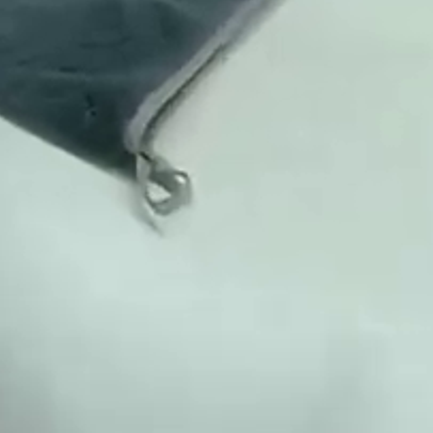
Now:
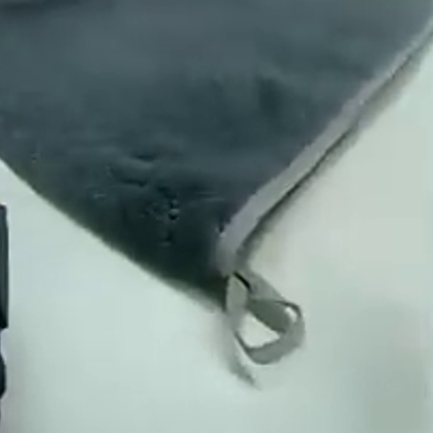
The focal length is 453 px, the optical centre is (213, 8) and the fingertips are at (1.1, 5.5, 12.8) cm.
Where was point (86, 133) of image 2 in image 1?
[17, 54]
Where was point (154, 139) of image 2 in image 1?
[74, 56]
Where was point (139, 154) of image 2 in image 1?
[62, 68]
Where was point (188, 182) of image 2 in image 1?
[102, 88]
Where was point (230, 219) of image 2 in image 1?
[135, 112]
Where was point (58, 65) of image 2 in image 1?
out of view
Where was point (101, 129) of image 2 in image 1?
[29, 50]
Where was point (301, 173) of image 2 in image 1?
[188, 77]
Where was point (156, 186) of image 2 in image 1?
[77, 93]
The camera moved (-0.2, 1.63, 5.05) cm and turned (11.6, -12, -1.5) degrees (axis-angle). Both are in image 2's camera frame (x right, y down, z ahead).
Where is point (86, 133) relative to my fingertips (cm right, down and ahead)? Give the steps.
Same point in image 1: (17, 54)
Lens distortion: too large to triangulate
Depth by eye ≈ 19.5 cm
Right of the camera ≈ -5.8 cm
Down from the camera ≈ 5.7 cm
From the fingertips = (right, down, depth) − fingertips = (-5.8, 5.7, 19.5) − (1.1, 5.5, 12.8) = (-6.9, 0.2, 6.7) cm
Would closing now pinch that exact spot? no
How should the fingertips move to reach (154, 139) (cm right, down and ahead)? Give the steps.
Same point in image 1: (74, 56)
Lens distortion: too large to triangulate
Depth by eye ≈ 18.9 cm
Right of the camera ≈ -2.6 cm
Down from the camera ≈ 5.7 cm
From the fingertips = (right, down, depth) − fingertips = (-2.6, 5.7, 18.9) − (1.1, 5.5, 12.8) = (-3.7, 0.2, 6.1) cm
Would closing now pinch that exact spot? no
